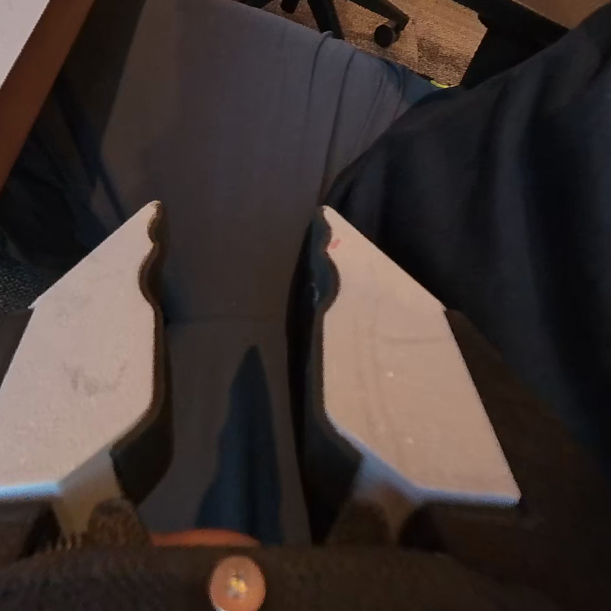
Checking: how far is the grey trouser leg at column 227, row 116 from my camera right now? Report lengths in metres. The distance from the camera to the grey trouser leg at column 227, row 116 is 0.260 m.
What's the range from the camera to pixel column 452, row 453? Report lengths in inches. Pixel column 452, row 453 has a depth from the camera of 2.9 in.
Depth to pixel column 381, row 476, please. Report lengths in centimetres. The depth of pixel column 381, row 476 is 7.0 cm.
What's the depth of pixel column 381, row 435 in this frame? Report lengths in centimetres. The estimated depth of pixel column 381, row 435 from the camera is 7.4 cm.
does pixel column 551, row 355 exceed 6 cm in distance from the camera Yes.
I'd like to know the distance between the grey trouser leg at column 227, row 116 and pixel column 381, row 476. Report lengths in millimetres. The straight-line distance between the grey trouser leg at column 227, row 116 and pixel column 381, row 476 is 238 mm.
